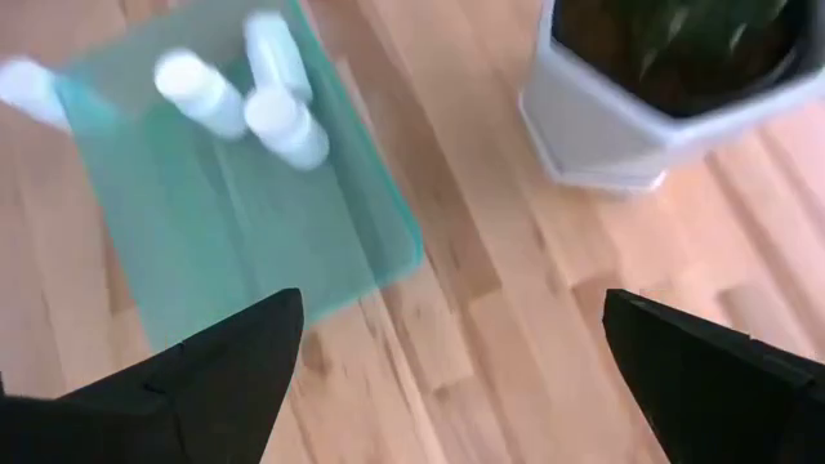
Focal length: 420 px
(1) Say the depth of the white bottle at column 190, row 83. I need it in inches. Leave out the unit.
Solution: 11.4
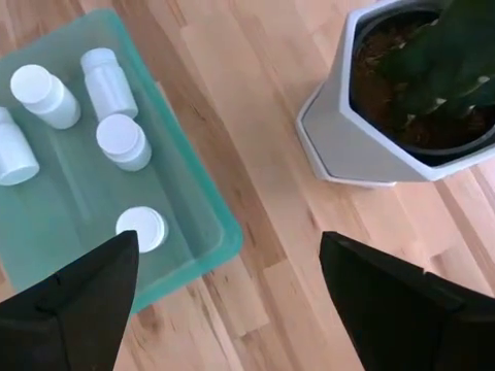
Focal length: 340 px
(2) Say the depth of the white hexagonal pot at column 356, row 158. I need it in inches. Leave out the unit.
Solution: 10.3
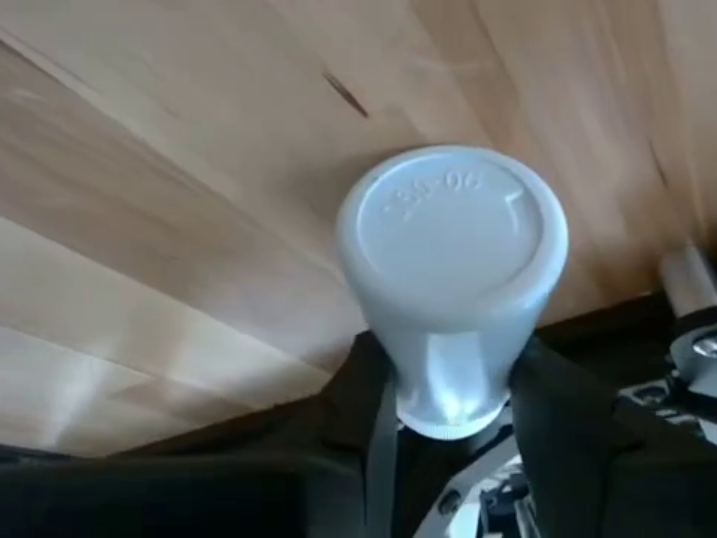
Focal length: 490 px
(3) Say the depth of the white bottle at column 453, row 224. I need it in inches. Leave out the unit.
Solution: 3.3
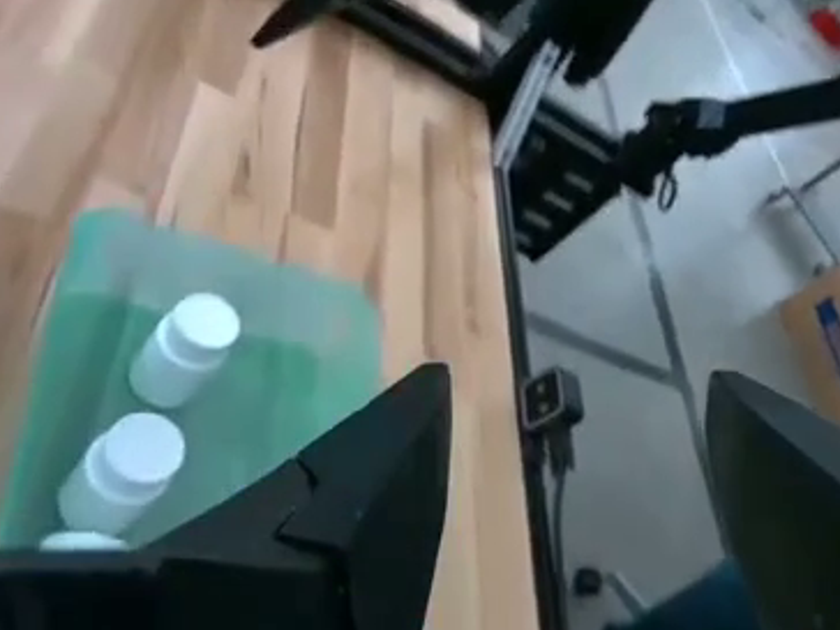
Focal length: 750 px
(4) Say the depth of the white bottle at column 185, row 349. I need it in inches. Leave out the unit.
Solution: 15.9
